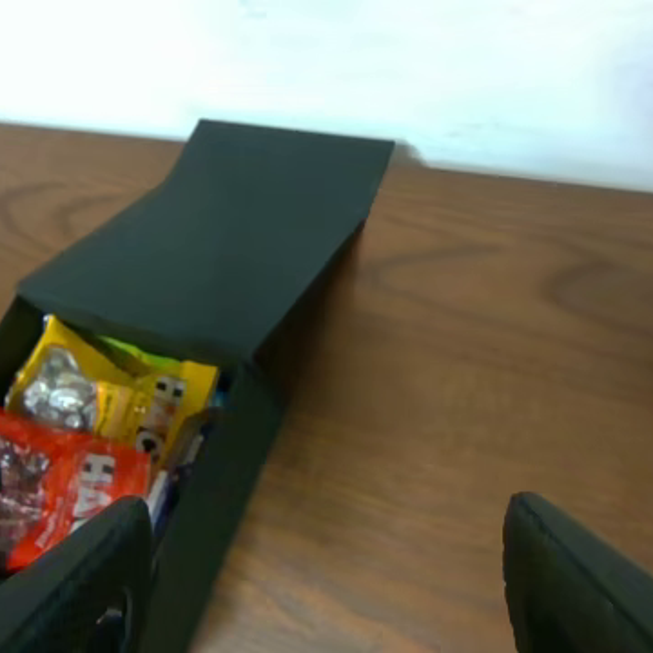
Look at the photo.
Prompt: Would pulling the lid at (x=185, y=280) to the left bring it closer to the centre of the photo?
Response: no

Prompt: If the right half of the photo were blacked out, could you still see the lid at (x=185, y=280)?
Response: yes

Prompt: To spot the candy bag at (x=68, y=470) near the end of an edge-to-edge sweep of the photo, should the sweep begin at the right or left edge?
Response: right

